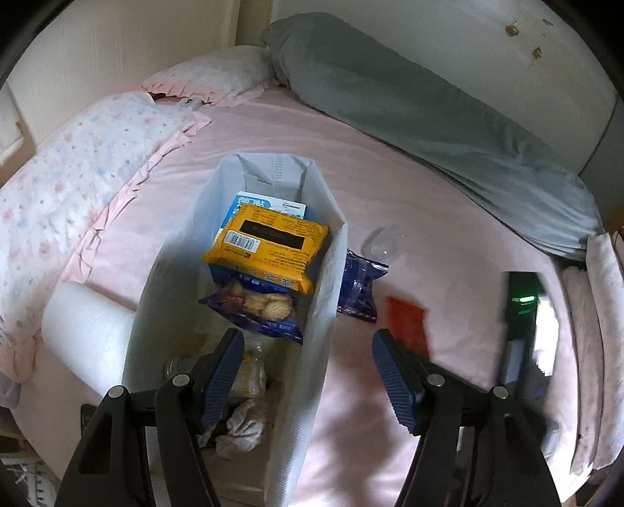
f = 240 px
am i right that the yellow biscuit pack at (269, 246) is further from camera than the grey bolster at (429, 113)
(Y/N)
N.
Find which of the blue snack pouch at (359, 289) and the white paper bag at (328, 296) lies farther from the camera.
The blue snack pouch.
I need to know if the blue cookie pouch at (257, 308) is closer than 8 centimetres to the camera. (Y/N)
N.
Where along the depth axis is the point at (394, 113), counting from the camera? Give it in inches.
18.1 inches.
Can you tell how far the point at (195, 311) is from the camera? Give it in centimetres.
21.1 centimetres.
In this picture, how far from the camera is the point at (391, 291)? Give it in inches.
11.3 inches.
